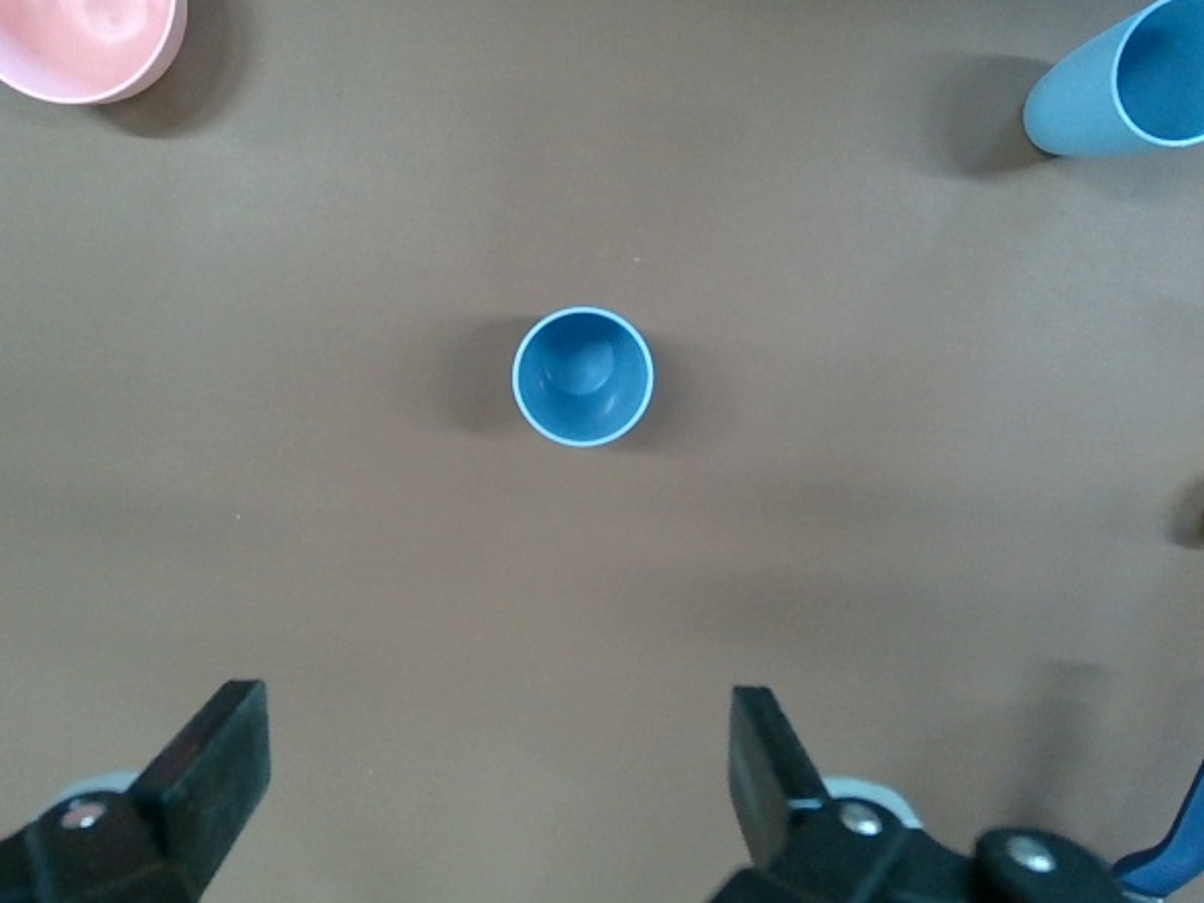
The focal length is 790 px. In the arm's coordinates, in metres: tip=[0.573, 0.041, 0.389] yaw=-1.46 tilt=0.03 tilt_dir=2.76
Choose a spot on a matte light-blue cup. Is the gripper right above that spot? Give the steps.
Matte light-blue cup: at (582, 365)
Where the gripper would land: (544, 425)
Gap right in the picture ≈ 0.026 m
Gap up in the picture ≈ 0.042 m
Picture right, in the arm's axes = (cos(yaw), sin(yaw)) = (cos(-1.46), sin(-1.46)) = (0.111, -0.994)
Picture up, in the arm's axes = (-sin(yaw), cos(yaw)) = (0.994, 0.111)
Move = gap right * picture right + gap up * picture up = 0.026 * (0.111, -0.994) + 0.042 * (0.994, 0.111) = (0.045, -0.021) m
New position = tip + move = (0.573, 0.041) + (0.045, -0.021) = (0.618, 0.020) m
Distance to move = sqrt(0.045^2 + (-0.021)^2) = 0.050 m
Lined up (within 0.02 m)? 0.050 >= 0.02, so no
